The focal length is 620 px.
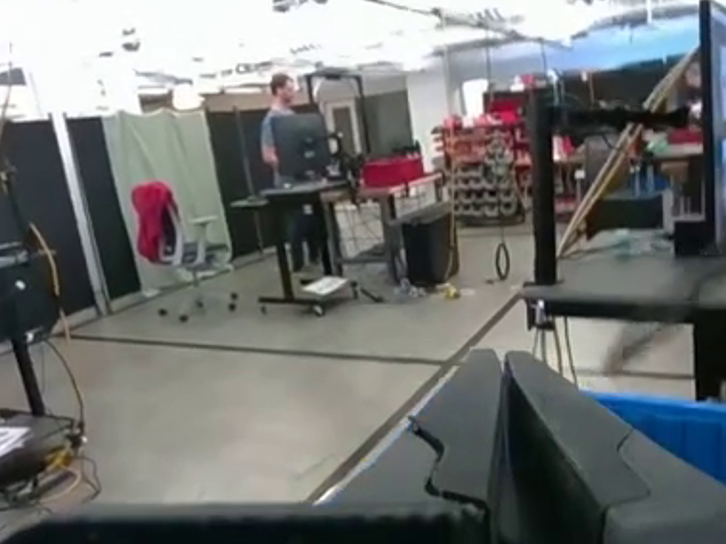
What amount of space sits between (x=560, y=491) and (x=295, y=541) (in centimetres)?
4.3

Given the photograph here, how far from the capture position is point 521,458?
8.5cm

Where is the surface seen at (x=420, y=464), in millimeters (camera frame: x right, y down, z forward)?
(6, 20, 65)

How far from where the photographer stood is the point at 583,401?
79 mm

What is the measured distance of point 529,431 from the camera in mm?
81

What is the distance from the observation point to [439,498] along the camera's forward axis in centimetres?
5.8

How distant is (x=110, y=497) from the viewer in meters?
2.67

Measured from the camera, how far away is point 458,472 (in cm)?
6.3

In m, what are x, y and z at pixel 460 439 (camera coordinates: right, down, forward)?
(0.011, 0.019, 0.070)

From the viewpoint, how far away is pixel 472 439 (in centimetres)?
7.0

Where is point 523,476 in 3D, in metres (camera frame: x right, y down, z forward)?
(0.023, 0.029, 0.085)

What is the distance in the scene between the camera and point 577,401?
0.261ft

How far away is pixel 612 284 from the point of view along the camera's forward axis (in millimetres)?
1274
